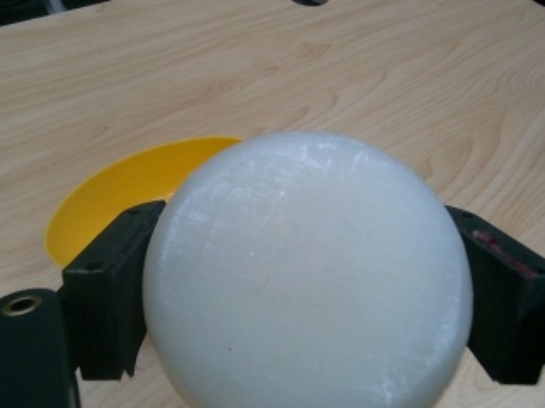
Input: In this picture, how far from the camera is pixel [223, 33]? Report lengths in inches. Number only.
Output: 14.5
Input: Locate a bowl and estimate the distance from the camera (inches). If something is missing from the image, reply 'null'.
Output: [126, 186], 7.9 inches
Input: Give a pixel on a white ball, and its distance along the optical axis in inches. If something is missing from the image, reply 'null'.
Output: [305, 272], 2.7 inches
